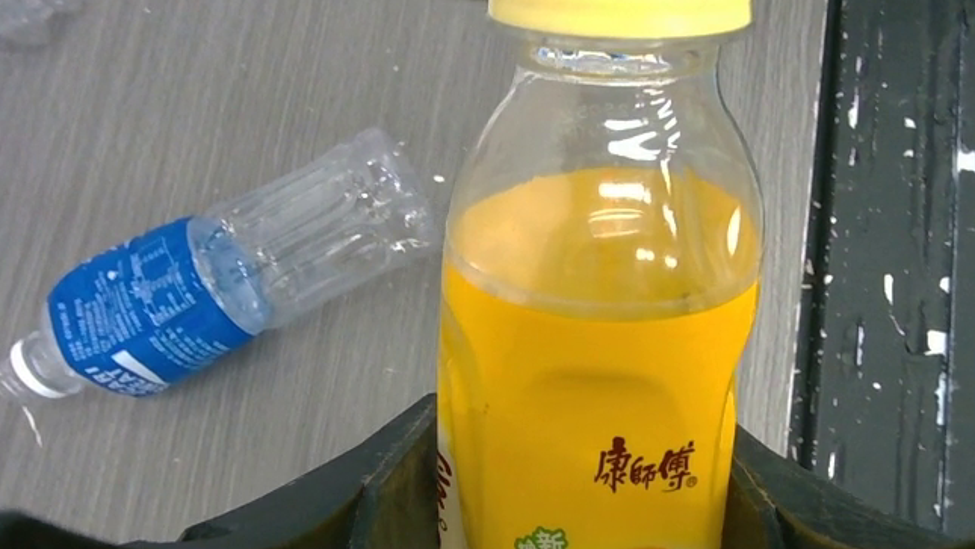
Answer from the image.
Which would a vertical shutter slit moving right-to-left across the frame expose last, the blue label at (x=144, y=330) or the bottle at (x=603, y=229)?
the blue label
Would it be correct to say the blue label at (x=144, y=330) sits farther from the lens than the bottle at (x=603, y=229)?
yes
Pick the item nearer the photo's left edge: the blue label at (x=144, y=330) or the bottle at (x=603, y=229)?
the blue label
